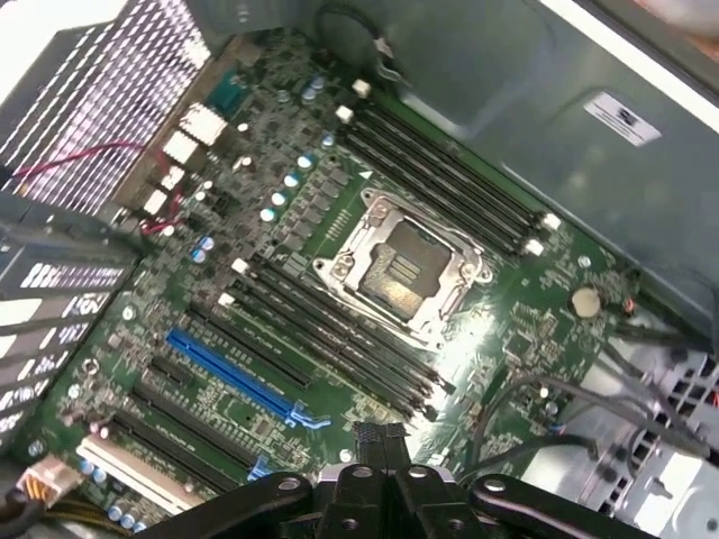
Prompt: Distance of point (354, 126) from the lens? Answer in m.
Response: 0.288 m

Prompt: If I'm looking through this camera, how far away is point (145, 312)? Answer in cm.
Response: 28.3 cm

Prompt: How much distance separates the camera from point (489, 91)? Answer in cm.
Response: 23.3 cm

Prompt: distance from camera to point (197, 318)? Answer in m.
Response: 0.276 m

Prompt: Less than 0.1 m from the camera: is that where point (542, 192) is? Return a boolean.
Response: False

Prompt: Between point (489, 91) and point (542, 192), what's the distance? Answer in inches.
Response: 3.6 in

